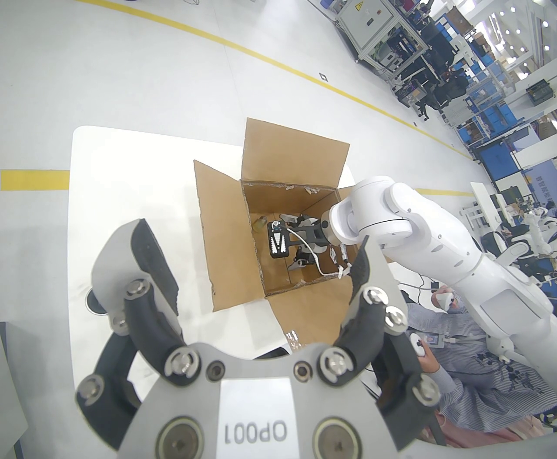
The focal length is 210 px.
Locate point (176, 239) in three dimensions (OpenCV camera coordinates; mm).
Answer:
(-204, 28, 478)

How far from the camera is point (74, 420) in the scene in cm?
64.4

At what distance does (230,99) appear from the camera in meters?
1.685

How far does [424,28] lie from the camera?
3.585 m

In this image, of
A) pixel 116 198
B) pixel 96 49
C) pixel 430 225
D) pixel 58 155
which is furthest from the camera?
pixel 96 49

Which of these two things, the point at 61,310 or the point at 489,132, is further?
the point at 489,132

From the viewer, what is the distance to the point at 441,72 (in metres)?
4.222

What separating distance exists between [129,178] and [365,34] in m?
5.208

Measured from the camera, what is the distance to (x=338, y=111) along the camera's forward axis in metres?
2.663

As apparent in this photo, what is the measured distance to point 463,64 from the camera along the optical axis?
14.862ft

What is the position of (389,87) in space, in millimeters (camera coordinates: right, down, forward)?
(2817, -3182, 4517)

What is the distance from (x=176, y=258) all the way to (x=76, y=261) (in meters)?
0.179

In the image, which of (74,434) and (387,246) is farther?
(74,434)

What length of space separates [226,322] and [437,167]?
18.741ft

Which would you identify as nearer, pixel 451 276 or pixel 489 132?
pixel 451 276

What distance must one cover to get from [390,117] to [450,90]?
2.893 metres

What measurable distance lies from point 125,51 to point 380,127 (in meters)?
3.453

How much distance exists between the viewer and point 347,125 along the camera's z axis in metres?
2.661

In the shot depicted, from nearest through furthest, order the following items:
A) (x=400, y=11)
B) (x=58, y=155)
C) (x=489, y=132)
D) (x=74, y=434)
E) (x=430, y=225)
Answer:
(x=430, y=225) → (x=74, y=434) → (x=58, y=155) → (x=400, y=11) → (x=489, y=132)

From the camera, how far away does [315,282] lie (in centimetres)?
43.1

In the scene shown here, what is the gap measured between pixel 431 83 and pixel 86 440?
733.7cm

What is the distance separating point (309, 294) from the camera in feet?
1.305

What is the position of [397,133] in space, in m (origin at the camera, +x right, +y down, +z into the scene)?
(2.377, -1.689, 3.639)
